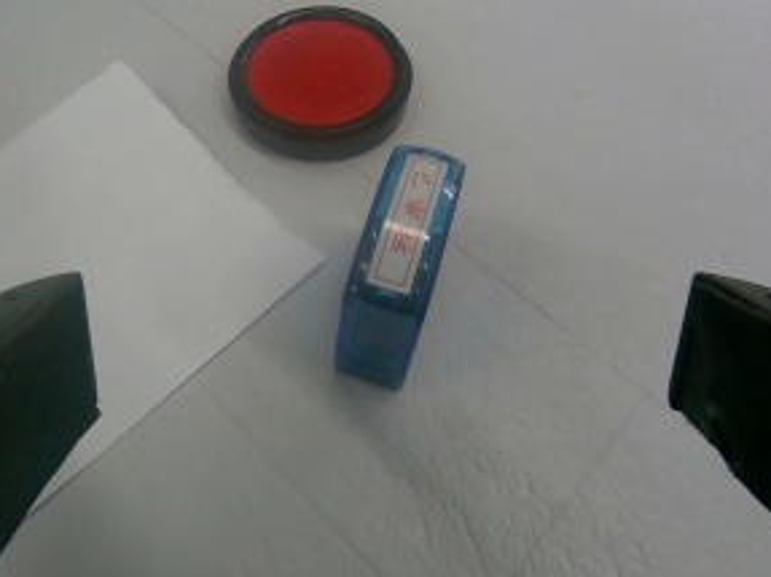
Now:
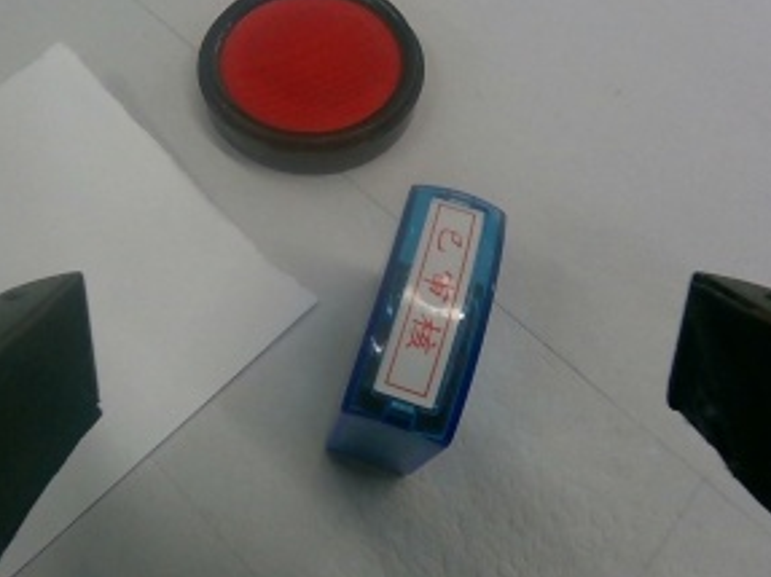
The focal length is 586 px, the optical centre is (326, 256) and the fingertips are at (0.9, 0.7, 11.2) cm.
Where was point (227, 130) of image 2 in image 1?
[251, 127]
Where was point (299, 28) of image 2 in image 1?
[310, 45]
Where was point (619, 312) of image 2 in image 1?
[576, 265]
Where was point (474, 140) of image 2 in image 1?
[455, 133]
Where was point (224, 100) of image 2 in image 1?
[250, 102]
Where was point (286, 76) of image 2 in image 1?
[299, 83]
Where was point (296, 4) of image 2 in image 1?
[308, 27]
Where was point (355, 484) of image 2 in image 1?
[359, 397]
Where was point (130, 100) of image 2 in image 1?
[174, 105]
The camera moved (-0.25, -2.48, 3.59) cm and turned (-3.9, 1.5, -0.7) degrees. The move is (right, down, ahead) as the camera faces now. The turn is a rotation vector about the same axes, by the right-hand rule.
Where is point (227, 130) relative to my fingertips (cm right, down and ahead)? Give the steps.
Same point in image 1: (251, 127)
Lens distortion: small
With the camera's turn undone = (251, 127) rotated by (3.9, -1.5, 0.7) degrees = (236, 83)
Disparity in y = 83 - 130 = -47 px
Pixels from centre = 83 - 256 = -173 px
Depth = (focal length · move down - pixels from centre · move ahead) / disparity = (586 · (-2.48) - (-173) · 3.59) / (-47) = (-1453.28 - (-621.07)) / (-47) = -832.21 / (-47) = 17.7 cm
Right of the camera = (x - centre x) · depth / focal length = (227 - 326) · 17.7 / 586 = -3.0 cm
Down from the camera = (y - centre y) · depth / focal length = (130 - 256) · 17.7 / 586 = -3.8 cm
From the fingertips = (right, down, depth) - fingertips = (-3.0, -3.8, 17.7) - (0.9, 0.7, 11.2) = (-3.9, -4.5, 6.5) cm
Is that point where the fingertips would close? no
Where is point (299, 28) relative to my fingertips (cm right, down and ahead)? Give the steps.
Same point in image 1: (310, 45)
Lens distortion: small
With the camera's turn undone = (310, 45) rotated by (3.9, -1.5, 0.7) degrees = (297, -2)
Disparity in y = -2 - 28 = -30 px
Pixels from centre = -2 - 256 = -258 px
Depth = (focal length · move down - pixels from centre · move ahead) / disparity = (586 · (-2.48) - (-258) · 3.59) / (-30) = (-1453.28 - (-926.22)) / (-30) = -527.06 / (-30) = 17.6 cm
Right of the camera = (x - centre x) · depth / focal length = (299 - 326) · 17.6 / 586 = -0.8 cm
Down from the camera = (y - centre y) · depth / focal length = (28 - 256) · 17.6 / 586 = -6.8 cm
From the fingertips = (right, down, depth) - fingertips = (-0.8, -6.8, 17.6) - (0.9, 0.7, 11.2) = (-1.7, -7.5, 6.4) cm
Is that point where the fingertips would close? no
